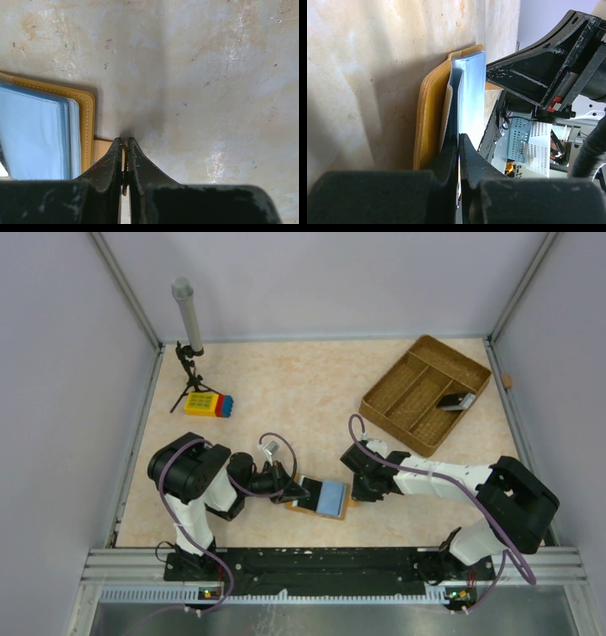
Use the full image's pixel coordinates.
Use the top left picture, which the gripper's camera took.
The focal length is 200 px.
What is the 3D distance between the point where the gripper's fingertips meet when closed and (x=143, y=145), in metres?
0.013

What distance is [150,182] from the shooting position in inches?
2.87

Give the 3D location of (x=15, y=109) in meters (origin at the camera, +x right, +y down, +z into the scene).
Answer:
(-0.089, -0.002, 0.127)

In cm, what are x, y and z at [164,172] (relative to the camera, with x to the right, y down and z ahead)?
(1.2, 4.8, 16.2)

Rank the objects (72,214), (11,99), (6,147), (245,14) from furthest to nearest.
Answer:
(6,147)
(11,99)
(245,14)
(72,214)

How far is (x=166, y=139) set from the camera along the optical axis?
14.6cm

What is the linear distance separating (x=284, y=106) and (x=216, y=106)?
0.123 feet

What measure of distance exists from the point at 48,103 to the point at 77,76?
25 mm

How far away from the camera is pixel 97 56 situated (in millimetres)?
119

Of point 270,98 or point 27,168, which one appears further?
point 27,168

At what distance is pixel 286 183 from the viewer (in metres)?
0.155

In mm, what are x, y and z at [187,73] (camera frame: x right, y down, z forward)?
(22, -22, 120)

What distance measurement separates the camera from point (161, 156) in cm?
15.4

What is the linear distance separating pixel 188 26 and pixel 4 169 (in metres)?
0.180

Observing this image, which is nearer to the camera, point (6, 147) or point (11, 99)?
point (11, 99)

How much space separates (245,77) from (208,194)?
0.333 ft

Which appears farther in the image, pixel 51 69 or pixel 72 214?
pixel 51 69

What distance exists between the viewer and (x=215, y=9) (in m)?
0.103

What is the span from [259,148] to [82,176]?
0.391 feet

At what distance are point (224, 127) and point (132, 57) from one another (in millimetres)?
74

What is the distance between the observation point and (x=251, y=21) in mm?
104

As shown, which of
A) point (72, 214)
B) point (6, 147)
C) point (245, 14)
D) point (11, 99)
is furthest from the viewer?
point (6, 147)

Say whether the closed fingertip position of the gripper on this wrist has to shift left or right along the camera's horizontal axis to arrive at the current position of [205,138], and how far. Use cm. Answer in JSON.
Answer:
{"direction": "right", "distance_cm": 5.5}

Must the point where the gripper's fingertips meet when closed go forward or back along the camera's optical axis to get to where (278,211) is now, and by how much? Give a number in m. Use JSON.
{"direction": "forward", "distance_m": 0.024}

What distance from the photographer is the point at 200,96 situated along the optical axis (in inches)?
4.99

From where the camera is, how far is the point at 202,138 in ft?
0.467

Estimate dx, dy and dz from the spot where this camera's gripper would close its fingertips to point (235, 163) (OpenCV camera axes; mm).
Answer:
(79, 15, 2)
